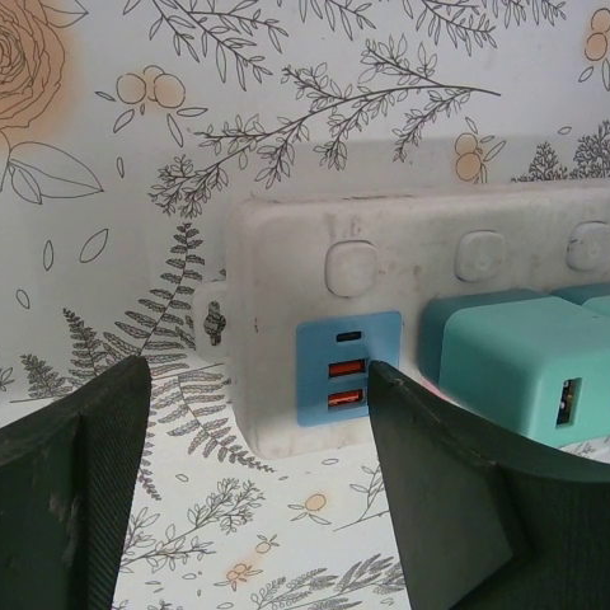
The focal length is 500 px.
If this photo were printed on thin paper and held up to a light, would the white power strip at [549, 235] look to the right or left of the blue USB block at [337, 348] when seen from the back?
A: left B: right
=> A
A sideways reach starts at the blue USB block at [337, 348] and ends at the white power strip at [549, 235]. Which image direction is that, right or left?
A: right B: left
=> A
Sorting by position in the frame with the lowest in the image listed first, which of the white power strip at [549, 235] or the blue USB block at [337, 348] comes first?
A: the white power strip B: the blue USB block
=> B
